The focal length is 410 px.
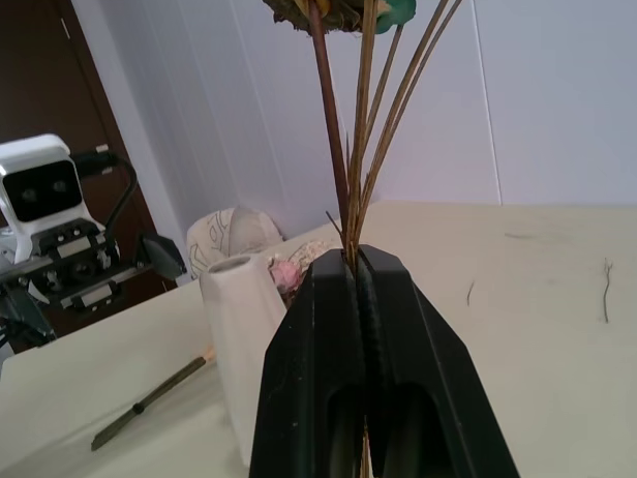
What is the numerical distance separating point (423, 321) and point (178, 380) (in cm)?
42.1

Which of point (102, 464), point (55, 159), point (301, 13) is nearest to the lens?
point (301, 13)

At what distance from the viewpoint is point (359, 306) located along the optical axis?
76 mm

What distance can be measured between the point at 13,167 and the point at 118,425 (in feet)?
0.87

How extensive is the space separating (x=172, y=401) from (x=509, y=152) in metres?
0.63

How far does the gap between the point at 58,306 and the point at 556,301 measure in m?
0.43

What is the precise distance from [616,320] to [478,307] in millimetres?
121

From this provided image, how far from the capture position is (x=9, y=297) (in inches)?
9.20

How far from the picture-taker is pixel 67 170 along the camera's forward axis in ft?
0.85

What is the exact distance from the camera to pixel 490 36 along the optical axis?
0.64m

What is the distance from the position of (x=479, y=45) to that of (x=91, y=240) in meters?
0.65

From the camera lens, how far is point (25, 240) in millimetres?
256

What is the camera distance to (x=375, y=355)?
6.6 centimetres

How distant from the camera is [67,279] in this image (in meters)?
0.26

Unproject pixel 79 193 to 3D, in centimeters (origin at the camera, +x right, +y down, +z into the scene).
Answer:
(-16.0, -3.0, 26.9)

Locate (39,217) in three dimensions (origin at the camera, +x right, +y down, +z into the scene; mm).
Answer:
(-178, -14, 257)

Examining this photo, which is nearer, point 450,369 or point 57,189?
point 450,369

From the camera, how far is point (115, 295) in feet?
0.91

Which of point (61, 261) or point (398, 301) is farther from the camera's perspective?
point (61, 261)

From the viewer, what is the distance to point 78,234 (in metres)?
0.27

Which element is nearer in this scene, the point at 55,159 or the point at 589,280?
the point at 55,159

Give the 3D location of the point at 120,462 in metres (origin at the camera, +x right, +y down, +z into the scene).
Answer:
(-0.169, 0.192, 0.342)

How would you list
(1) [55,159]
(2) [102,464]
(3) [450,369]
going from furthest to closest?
1. (2) [102,464]
2. (1) [55,159]
3. (3) [450,369]
